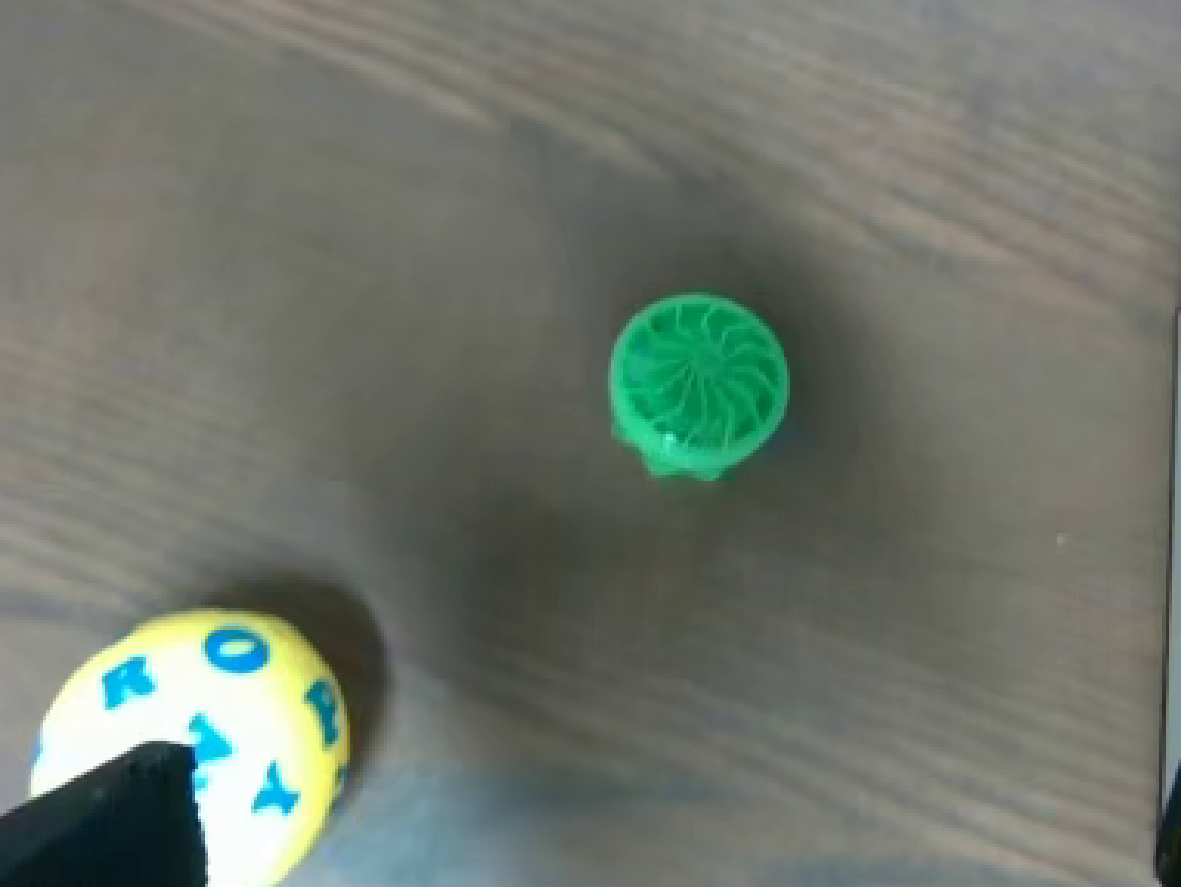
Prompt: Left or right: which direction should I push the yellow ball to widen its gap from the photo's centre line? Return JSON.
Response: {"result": "left"}

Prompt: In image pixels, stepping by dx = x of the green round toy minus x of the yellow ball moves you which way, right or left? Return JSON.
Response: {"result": "right"}

